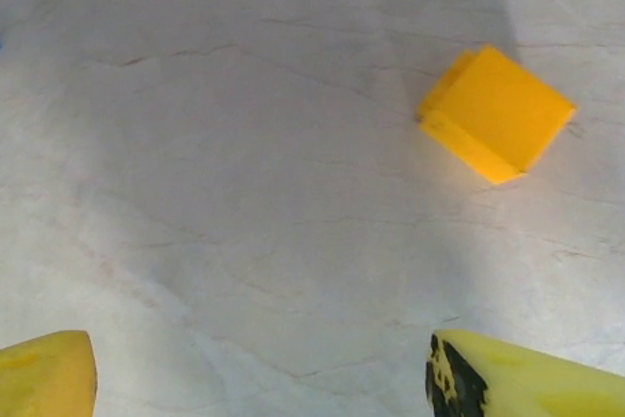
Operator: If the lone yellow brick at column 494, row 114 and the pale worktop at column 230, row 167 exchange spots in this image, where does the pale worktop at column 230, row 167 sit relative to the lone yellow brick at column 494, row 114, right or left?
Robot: right
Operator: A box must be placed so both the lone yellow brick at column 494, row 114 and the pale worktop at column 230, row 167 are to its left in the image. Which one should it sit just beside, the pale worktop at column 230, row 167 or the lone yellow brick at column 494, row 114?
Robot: the lone yellow brick
